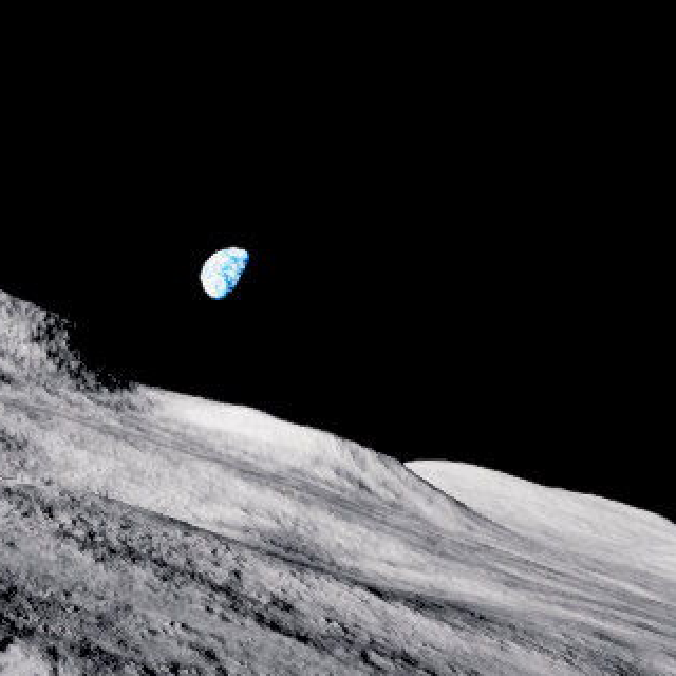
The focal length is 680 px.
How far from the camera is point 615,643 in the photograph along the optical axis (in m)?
62.0

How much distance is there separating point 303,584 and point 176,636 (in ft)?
70.3

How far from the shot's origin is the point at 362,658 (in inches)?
1230

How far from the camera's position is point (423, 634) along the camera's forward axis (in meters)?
41.0

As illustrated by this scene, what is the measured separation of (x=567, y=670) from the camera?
41968mm

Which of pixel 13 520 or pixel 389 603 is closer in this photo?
pixel 13 520

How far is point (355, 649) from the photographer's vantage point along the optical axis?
32.6 meters

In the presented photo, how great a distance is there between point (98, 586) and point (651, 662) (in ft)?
157

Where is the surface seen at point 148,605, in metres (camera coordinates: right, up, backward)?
(-8.53, -12.49, -30.92)

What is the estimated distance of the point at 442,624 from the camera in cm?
4619

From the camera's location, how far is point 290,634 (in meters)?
32.1

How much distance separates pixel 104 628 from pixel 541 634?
4165 cm

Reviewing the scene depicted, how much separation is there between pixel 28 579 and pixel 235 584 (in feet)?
45.6

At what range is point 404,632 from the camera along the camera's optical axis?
40144 millimetres

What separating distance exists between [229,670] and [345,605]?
847 inches

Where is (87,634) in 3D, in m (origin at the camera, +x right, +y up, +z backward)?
(-8.58, -10.48, -23.47)

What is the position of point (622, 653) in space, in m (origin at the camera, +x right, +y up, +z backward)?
(24.62, -27.61, -55.48)

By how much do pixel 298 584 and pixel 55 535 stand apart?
16072 mm

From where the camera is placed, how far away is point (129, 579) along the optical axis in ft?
114
